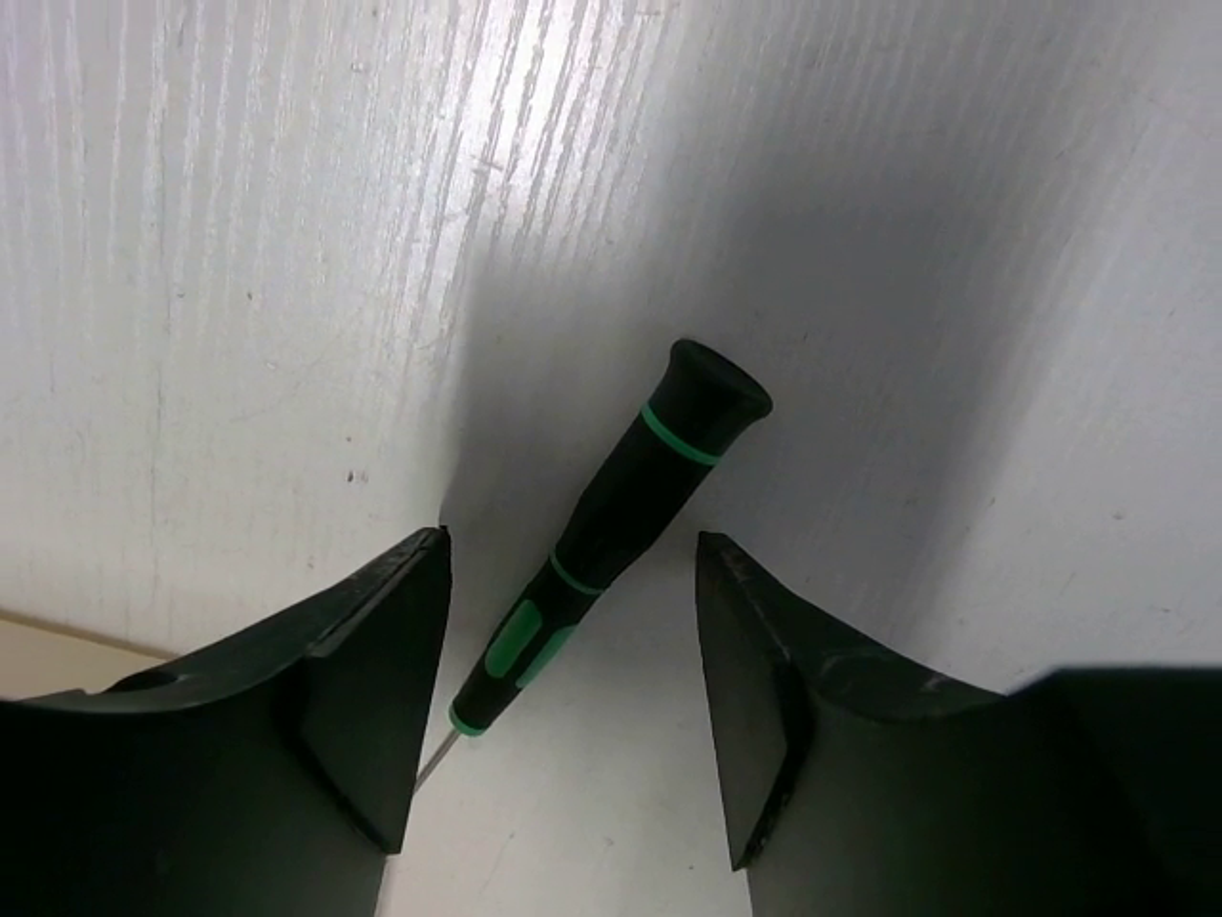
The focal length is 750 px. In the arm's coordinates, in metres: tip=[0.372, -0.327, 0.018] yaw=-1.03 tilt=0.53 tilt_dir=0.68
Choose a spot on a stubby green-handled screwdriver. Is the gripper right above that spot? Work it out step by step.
Stubby green-handled screwdriver: at (707, 400)
Going straight down, the gripper lands at: (569, 550)
Offset right in the picture ≈ 0.025 m
Offset up in the picture ≈ 0.034 m
Picture right, in the arm's axes = (cos(yaw), sin(yaw)) = (cos(-1.03), sin(-1.03)) = (0.515, -0.857)
Picture up, in the arm's axes = (-sin(yaw), cos(yaw)) = (0.857, 0.515)
Move = offset right × picture right + offset up × picture up = 0.025 × (0.515, -0.857) + 0.034 × (0.857, 0.515) = (0.042, -0.004) m
Goal = tip + move = (0.372, -0.327) + (0.042, -0.004) = (0.414, -0.331) m
Length of the move = √(0.042² + (-0.004)²) = 0.042 m
Lined up (within 0.02 m)? 0.042 ≥ 0.02, so no
